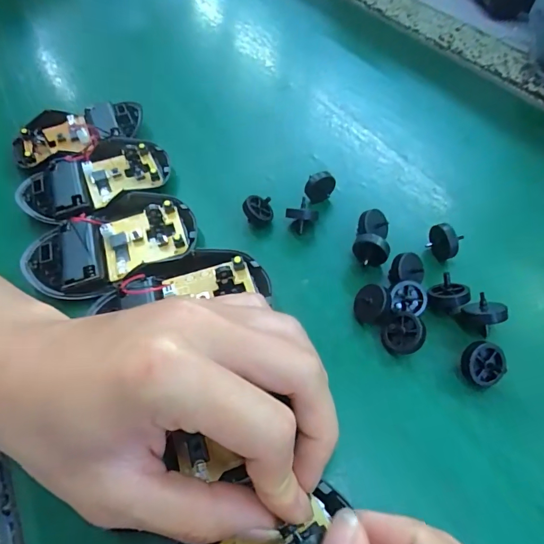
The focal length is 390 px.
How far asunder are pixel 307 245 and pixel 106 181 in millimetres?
141

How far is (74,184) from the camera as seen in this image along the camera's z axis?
0.258m

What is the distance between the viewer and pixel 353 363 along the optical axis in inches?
7.68

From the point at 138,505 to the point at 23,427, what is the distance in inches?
1.73

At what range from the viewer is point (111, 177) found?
0.862 feet

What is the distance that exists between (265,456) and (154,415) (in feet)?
0.118

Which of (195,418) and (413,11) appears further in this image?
(413,11)

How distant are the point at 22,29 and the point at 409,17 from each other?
0.449 metres

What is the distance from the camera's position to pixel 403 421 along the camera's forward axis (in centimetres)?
17.6

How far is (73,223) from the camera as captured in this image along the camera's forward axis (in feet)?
0.781

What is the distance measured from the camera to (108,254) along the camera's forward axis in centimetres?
23.2

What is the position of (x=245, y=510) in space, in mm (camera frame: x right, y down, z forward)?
(-9, 82, 135)

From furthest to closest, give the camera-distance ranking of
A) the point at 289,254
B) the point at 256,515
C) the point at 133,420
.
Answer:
the point at 289,254, the point at 256,515, the point at 133,420

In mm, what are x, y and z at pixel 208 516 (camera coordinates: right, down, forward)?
(-21, 81, 130)

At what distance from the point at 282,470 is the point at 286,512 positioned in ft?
0.069

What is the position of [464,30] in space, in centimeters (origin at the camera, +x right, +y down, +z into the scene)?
(18.2, -22.8, 37.2)

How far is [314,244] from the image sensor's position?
24.2cm

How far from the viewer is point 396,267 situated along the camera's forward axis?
0.209m

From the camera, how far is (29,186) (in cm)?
26.0

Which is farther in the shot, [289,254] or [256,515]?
[289,254]

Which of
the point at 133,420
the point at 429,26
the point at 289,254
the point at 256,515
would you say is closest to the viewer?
the point at 133,420

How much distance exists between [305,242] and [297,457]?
13.1 centimetres

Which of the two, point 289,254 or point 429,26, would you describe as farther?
point 429,26
